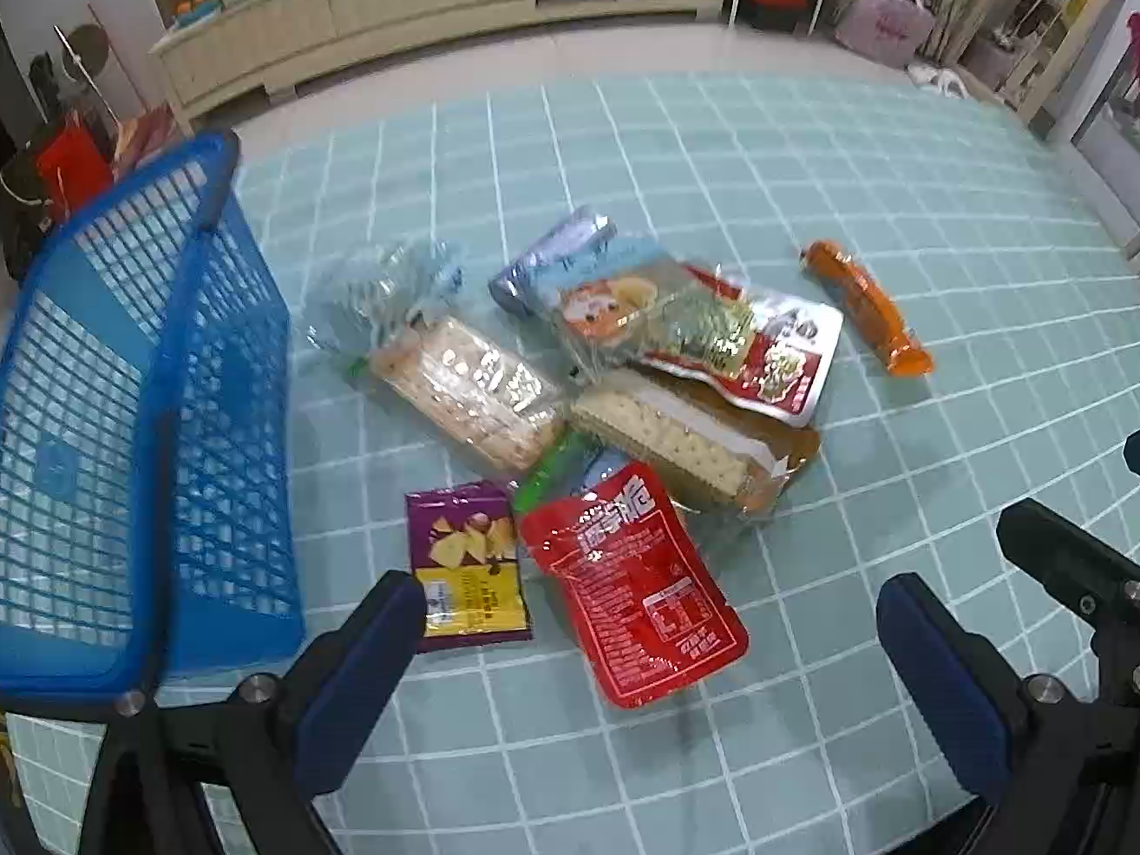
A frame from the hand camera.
From the image, the width of the red packet @ (656, 624) is estimated at 5.3 centimeters.
